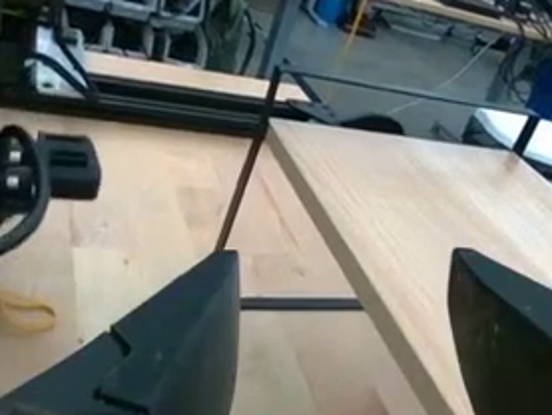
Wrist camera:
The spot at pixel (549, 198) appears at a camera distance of 1.3 feet.
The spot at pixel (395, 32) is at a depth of 14.6 feet.
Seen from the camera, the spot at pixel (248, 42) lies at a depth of 9.5 feet.
